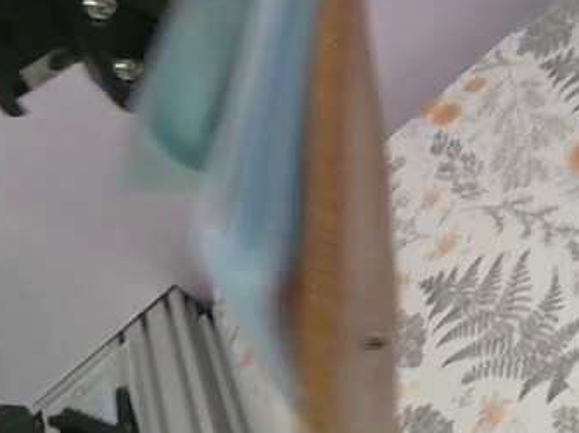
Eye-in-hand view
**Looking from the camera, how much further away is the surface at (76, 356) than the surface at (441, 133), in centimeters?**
13.3

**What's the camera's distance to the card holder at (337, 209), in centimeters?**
8.0

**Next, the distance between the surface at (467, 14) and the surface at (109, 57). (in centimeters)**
59.4

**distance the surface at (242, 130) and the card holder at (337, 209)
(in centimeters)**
1.3

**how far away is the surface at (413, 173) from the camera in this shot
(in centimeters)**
64.9

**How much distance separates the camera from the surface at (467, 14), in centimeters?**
71.6

